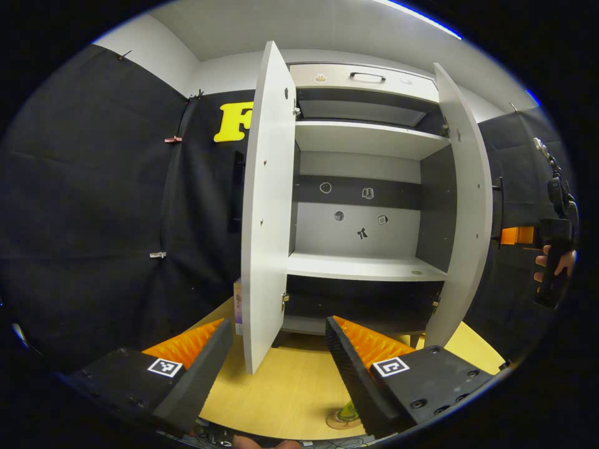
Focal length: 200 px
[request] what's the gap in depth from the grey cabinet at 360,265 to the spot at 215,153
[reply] Roughly 15.3 inches
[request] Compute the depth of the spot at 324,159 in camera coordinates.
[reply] Roughly 29.6 inches
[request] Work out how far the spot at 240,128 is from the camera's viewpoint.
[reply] Roughly 38.2 inches
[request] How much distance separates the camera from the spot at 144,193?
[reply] Roughly 29.7 inches
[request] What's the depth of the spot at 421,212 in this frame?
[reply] Roughly 27.3 inches
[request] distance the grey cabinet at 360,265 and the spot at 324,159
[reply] Roughly 18.5 inches
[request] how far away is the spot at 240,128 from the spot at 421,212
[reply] Roughly 40.4 inches
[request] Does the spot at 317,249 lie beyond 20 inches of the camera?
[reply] Yes
